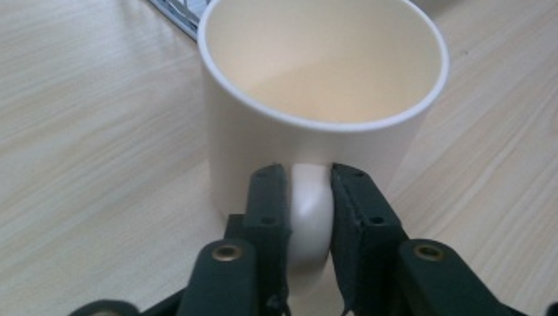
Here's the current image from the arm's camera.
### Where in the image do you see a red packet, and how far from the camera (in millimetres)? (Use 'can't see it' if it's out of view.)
can't see it

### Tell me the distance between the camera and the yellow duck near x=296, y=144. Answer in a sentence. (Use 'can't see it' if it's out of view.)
can't see it

### The mug near x=323, y=79 is how far from the camera? Tell me briefly. (Use 'can't see it' if it's out of view.)
186 millimetres.

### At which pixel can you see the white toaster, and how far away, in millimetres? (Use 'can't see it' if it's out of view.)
can't see it

